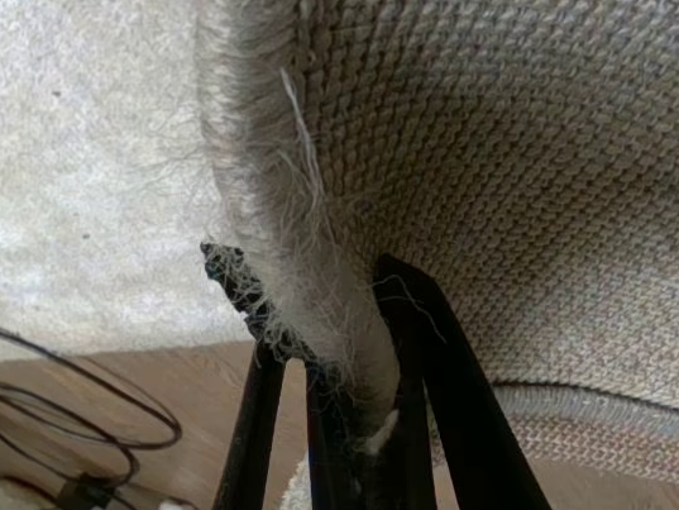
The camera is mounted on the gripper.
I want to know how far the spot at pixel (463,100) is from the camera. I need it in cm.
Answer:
12.5 cm.
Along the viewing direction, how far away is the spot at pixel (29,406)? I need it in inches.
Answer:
35.3 in.
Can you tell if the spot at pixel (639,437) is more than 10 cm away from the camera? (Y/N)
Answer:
Y.
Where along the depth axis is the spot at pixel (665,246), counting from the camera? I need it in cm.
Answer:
15.1 cm.
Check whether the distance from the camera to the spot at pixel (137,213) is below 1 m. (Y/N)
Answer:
Y.
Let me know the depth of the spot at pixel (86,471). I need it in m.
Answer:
1.040 m.
